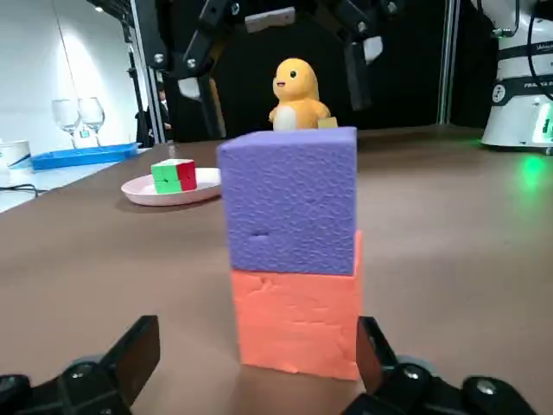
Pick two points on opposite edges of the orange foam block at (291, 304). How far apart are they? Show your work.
Physical size ≈ 6.4 cm
Opposite edges: (234, 304), (360, 306)
Apparent size = √((360 - 234)² + (306 - 304)²) = 126 px
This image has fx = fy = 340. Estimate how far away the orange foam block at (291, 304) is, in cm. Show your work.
Depth = focal length · physical size / apparent size = 340 · 6.4 / 126 = 17.3 cm
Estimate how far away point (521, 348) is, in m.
0.183
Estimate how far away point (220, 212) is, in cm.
45.4
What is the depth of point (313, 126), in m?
0.861
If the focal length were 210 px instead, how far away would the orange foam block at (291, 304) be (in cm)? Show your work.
Depth = focal length · physical size / apparent size = 210 · 6.4 / 126 = 10.7 cm
